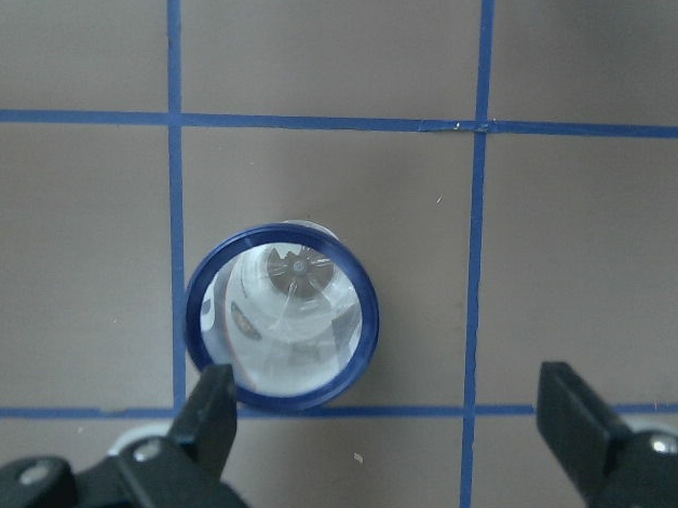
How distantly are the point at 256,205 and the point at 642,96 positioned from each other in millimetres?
326

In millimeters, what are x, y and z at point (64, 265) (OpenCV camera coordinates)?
(-215, 9, 398)

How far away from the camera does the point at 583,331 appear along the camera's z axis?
418mm

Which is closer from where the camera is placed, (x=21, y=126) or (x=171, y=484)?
(x=171, y=484)

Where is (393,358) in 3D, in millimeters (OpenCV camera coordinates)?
(45, 86, 413)

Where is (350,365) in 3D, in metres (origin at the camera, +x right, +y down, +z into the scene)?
(0.005, 0.051, 0.230)

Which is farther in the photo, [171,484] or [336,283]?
[336,283]

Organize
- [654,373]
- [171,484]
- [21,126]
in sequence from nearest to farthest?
[171,484] → [21,126] → [654,373]

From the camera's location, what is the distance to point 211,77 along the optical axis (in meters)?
0.392

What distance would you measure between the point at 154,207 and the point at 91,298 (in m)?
0.088

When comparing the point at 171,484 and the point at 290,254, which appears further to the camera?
the point at 290,254

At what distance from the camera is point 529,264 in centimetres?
41.2

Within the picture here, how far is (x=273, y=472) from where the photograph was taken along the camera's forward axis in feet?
1.366

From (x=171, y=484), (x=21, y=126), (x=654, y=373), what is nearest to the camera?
(x=171, y=484)

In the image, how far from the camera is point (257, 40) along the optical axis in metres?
0.391

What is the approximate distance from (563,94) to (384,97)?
0.144 m

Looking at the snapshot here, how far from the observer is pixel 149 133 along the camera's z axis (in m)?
0.393

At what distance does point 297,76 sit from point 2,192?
0.245 m

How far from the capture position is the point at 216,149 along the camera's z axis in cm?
39.6

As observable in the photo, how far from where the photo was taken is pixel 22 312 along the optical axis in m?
0.400

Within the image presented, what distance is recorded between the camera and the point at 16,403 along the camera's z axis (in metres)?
0.405

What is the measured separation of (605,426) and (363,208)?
307 millimetres

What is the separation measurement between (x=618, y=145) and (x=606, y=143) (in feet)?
0.033
